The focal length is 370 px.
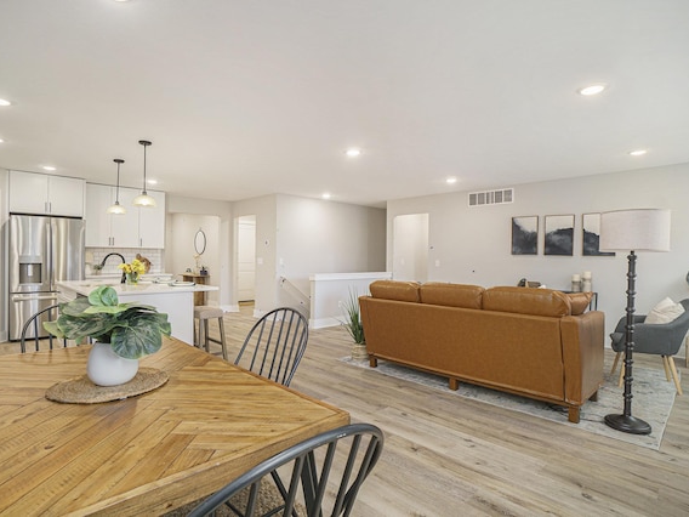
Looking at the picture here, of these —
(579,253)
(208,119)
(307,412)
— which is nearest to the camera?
(307,412)

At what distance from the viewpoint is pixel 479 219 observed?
6.75 m

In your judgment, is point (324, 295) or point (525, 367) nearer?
point (525, 367)

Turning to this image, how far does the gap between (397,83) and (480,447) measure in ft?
8.43

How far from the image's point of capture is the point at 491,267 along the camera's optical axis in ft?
21.6

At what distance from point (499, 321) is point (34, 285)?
6.26m

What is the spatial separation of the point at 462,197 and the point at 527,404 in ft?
14.7

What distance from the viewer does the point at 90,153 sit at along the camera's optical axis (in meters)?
4.48

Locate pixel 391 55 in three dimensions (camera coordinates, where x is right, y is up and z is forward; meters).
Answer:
(0.29, 1.26, 2.32)

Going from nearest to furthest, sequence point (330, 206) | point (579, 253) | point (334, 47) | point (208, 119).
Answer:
1. point (334, 47)
2. point (208, 119)
3. point (579, 253)
4. point (330, 206)

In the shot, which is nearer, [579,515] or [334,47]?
[579,515]

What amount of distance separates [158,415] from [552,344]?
2796 millimetres

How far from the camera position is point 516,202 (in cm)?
630

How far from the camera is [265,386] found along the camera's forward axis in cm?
137

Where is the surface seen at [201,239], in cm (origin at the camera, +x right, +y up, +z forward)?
(-365, 48, 949)

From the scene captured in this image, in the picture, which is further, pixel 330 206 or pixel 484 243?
pixel 330 206

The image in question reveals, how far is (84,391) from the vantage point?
1251mm

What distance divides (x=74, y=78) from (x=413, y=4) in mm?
2360

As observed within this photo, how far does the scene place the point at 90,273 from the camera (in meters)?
6.41

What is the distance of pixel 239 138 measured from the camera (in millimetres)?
3939

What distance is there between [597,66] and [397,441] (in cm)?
280

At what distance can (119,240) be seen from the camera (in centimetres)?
656

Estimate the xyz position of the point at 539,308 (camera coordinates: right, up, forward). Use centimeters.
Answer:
(153, -40, 296)
